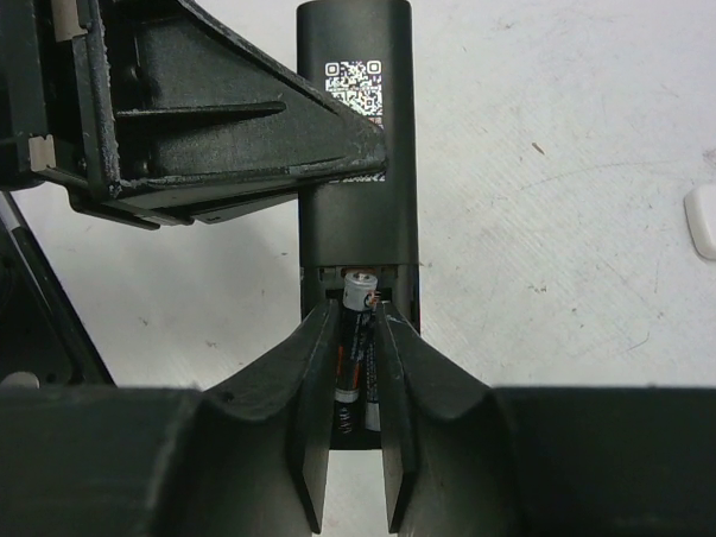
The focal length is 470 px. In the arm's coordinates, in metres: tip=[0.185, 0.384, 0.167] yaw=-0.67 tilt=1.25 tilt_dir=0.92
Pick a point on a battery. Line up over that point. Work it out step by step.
Battery: pixel (360, 285)
Where the gripper would land: (355, 313)
Gap right in the picture ~ 0.002 m
Gap up in the picture ~ 0.008 m
Picture right, in the arm's axes = (cos(yaw), sin(yaw)) = (cos(-0.67), sin(-0.67)) = (0.784, -0.621)
Picture up, in the arm's axes = (-sin(yaw), cos(yaw)) = (0.621, 0.784)
Move = gap right * picture right + gap up * picture up = 0.002 * (0.784, -0.621) + 0.008 * (0.621, 0.784) = (0.007, 0.005) m
Goal = tip + move = (0.185, 0.384) + (0.007, 0.005) = (0.192, 0.389) m
Length of the move = sqrt(0.007**2 + 0.005**2) = 0.009 m
Lined up to begin with (within 0.02 m)? 0.009 < 0.02, so yes
